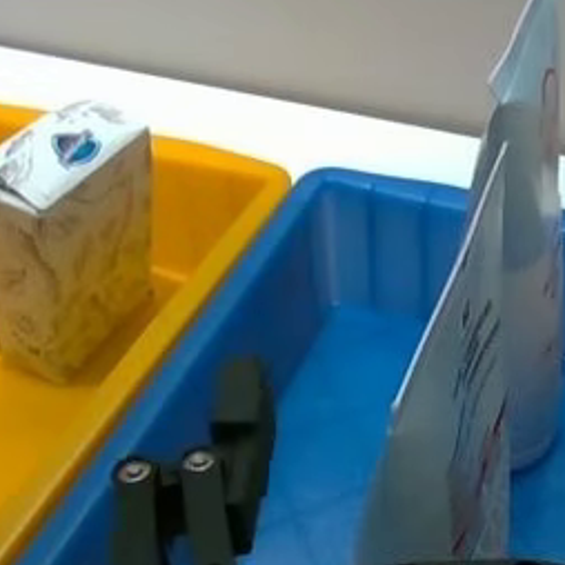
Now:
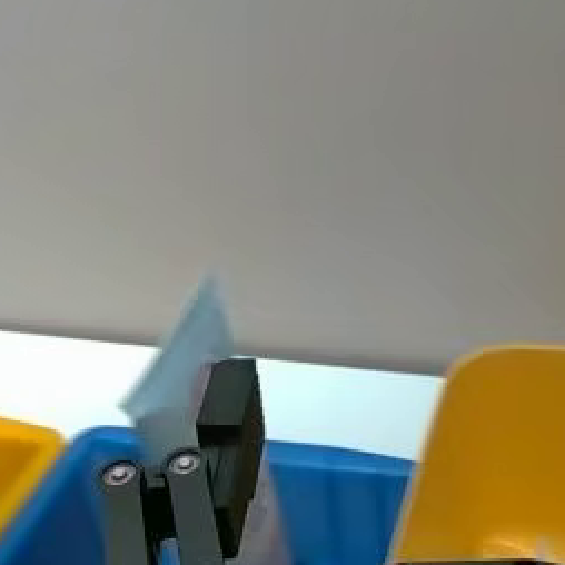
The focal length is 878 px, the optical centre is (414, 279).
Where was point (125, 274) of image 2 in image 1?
[325, 24]
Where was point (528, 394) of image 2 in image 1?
out of view
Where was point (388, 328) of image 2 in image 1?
out of view
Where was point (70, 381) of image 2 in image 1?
[254, 138]
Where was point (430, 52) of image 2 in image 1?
out of view
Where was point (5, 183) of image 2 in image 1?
out of view
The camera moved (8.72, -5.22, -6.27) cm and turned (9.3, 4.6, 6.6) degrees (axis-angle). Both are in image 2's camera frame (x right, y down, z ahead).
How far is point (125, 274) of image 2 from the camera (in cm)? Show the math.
Match in image 1: (325, 24)
Lens distortion: small
Corrected for the turn = (325, 24) rotated by (-9.3, -4.6, -6.6) degrees = (237, 186)
Shift in x = 237 − 125 = 112 px
Pixels from centre = 237 − 414 = -177 px
Depth = (focal length × move right − pixels from centre × move ahead) / shift = (878 × 8.72 − (-177) × (-6.27)) / 112 = (7656.16 − 1109.79) / 112 = 6546.37 / 112 = 58.4 cm
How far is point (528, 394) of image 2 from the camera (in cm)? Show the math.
Match in image 1: out of view, so can't triangulate
Depth by eye ≈ 39.6 cm
